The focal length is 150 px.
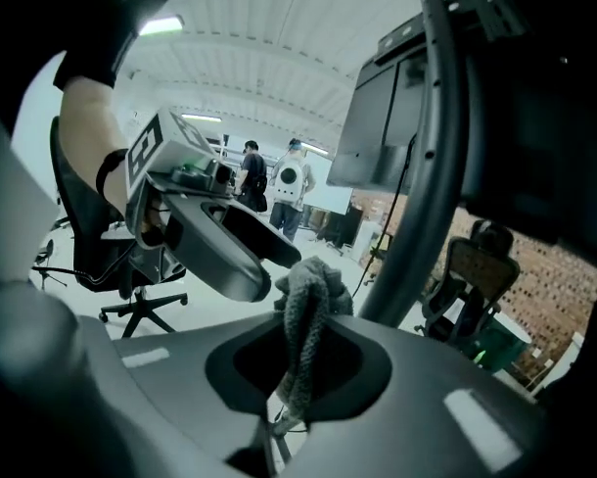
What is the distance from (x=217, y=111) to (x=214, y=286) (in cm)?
569.6

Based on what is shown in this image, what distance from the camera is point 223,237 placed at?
0.090m

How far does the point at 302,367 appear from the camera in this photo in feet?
0.255

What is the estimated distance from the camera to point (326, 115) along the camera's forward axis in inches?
110.01

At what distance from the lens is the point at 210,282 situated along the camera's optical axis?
8.4 centimetres

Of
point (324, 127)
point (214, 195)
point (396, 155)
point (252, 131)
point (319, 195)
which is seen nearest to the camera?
point (214, 195)

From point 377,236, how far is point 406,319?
63.88 inches

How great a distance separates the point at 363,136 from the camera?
0.393 meters

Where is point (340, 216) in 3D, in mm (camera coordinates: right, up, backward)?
(940, 498, -3245)

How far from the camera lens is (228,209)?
15.2 cm

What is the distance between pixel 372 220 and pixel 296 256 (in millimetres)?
3375

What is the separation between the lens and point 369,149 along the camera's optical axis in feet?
1.093

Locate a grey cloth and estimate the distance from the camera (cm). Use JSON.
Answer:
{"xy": [305, 307], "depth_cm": 8.4}

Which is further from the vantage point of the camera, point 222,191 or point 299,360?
point 222,191

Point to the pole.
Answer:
(421,210)

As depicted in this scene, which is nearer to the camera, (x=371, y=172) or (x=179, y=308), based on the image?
(x=371, y=172)

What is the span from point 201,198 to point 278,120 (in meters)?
4.851

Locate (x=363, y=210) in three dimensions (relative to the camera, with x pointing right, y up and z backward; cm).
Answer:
(159.4, 70.7, -339.9)

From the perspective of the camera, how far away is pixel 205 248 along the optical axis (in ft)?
0.260
